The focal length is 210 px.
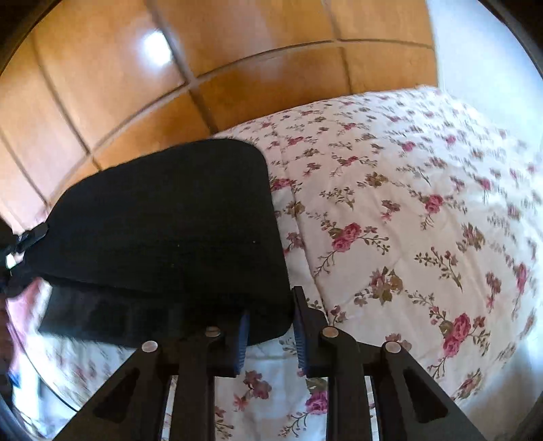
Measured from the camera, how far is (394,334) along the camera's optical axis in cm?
10.3

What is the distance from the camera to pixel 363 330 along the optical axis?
113 mm

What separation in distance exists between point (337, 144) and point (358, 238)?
0.585 ft

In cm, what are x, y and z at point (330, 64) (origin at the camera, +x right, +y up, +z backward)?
(15.3, 43.5, -38.0)

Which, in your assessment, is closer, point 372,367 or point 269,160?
point 372,367

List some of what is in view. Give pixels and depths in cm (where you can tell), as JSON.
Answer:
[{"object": "pants", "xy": [163, 231]}, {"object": "bedspread", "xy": [407, 221], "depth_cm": 15.2}]

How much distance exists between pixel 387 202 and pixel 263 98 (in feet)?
1.406

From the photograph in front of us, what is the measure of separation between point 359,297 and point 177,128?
1.806 ft

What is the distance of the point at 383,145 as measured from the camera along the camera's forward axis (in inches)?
9.43

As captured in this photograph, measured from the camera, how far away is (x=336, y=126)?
1.012ft

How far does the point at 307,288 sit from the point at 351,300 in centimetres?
3.3

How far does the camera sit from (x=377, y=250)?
0.145m

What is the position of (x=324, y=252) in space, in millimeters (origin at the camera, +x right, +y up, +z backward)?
(43, -13, -160)

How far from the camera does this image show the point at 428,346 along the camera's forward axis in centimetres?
8.8

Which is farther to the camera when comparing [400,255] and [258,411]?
[400,255]

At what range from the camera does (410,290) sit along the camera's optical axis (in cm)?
11.6

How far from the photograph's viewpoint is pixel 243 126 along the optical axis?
0.419 meters

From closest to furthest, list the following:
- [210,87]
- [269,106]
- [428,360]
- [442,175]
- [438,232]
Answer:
[428,360] → [438,232] → [442,175] → [210,87] → [269,106]
